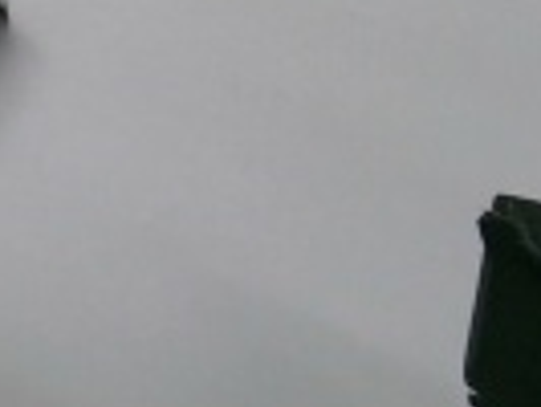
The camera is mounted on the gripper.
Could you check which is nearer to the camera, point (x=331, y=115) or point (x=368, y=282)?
Point (x=368, y=282) sits closer.
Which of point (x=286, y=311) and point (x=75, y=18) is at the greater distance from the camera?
Point (x=75, y=18) is more distant.
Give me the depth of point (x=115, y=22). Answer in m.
It's about 0.233 m away.
